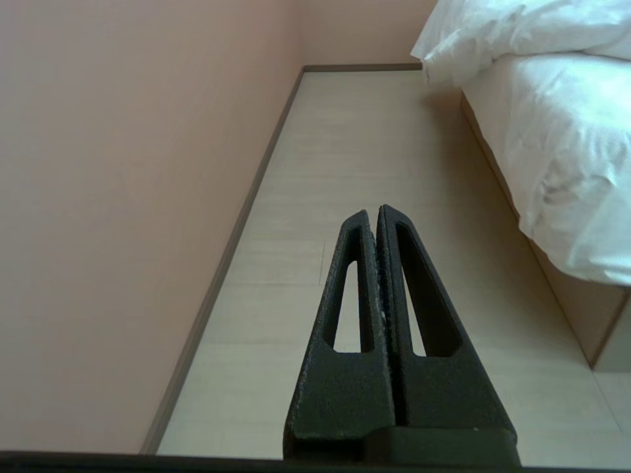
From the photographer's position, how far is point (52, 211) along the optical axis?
555mm

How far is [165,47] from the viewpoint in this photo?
871mm

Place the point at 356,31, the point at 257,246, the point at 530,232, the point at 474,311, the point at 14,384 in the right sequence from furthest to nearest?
the point at 356,31 → the point at 257,246 → the point at 474,311 → the point at 530,232 → the point at 14,384

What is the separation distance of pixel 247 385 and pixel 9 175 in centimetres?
60.4

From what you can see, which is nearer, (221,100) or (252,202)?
(221,100)

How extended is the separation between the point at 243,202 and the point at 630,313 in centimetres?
106.8

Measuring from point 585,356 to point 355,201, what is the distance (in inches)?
32.19

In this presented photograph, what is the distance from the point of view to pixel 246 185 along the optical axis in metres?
1.437

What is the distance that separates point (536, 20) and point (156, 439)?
42.00 inches

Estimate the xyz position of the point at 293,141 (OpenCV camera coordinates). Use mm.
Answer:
(-94, -413, 1882)

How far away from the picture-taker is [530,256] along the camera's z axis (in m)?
1.176

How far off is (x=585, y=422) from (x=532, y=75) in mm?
664

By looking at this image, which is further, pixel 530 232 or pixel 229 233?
pixel 229 233

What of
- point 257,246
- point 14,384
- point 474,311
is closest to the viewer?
point 14,384

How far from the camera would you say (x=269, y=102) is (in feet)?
5.745

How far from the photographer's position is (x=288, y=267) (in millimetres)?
1208

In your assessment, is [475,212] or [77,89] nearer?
[77,89]

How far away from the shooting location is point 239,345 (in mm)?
1002

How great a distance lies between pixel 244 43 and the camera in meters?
1.415

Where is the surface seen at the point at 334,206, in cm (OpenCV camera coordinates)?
(6.6, -10.0, 144.8)

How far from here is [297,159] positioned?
5.736 ft

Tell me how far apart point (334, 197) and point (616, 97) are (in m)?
0.970

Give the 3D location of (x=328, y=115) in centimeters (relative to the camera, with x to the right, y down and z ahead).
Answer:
(6.4, -59.0, 210.9)
